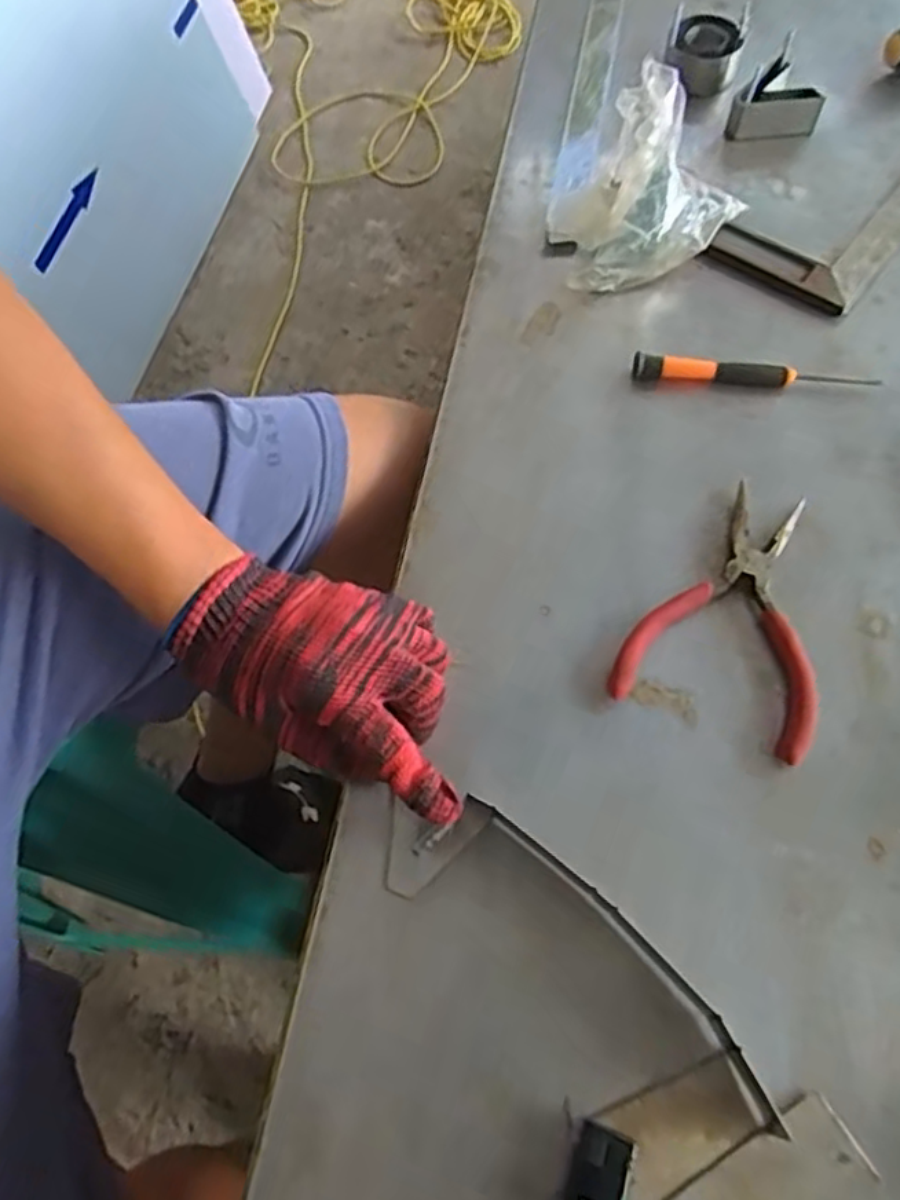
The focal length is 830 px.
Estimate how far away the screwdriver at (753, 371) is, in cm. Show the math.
Edges: (633, 365), (879, 386)
True size across the view ≈ 15.1 cm
Size in the image = √((879 − 633)² + (386 − 365)²) = 247 px
Depth = focal length × true size / size in the image = 830 × 15.1 / 247 = 50.7 cm
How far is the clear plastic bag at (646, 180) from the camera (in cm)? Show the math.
Edges: (621, 91), (703, 252)
True size across the view ≈ 11.6 cm
Size in the image = √((703 − 621)² + (252 − 91)²) = 181 px
Depth = focal length × true size / size in the image = 830 × 11.6 / 181 = 53.2 cm
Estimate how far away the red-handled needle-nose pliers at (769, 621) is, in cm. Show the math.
Edges: (796, 504), (796, 766)
True size across the view ≈ 13.9 cm
Size in the image = 766 − 504 = 262 px
Depth = focal length × true size / size in the image = 830 × 13.9 / 262 = 44.0 cm
